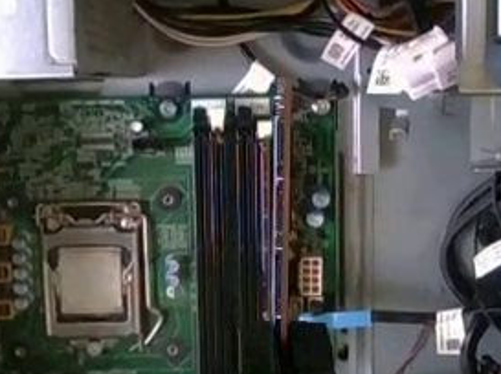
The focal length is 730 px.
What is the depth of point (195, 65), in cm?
35.2
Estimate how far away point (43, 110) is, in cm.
34.6
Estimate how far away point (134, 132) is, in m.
0.346
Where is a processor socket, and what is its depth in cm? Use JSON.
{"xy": [98, 281], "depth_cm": 34.9}
